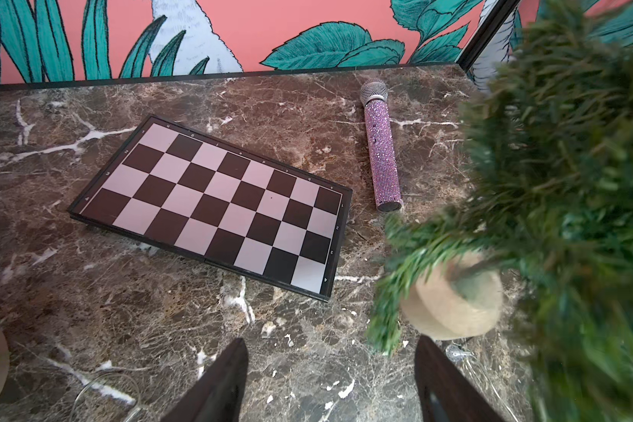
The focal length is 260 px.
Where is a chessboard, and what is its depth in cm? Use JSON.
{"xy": [212, 202], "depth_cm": 29.8}
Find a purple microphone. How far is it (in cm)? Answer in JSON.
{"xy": [373, 94], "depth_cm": 44.5}
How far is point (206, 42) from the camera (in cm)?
41.8
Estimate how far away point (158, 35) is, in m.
0.38
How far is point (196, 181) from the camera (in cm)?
30.4
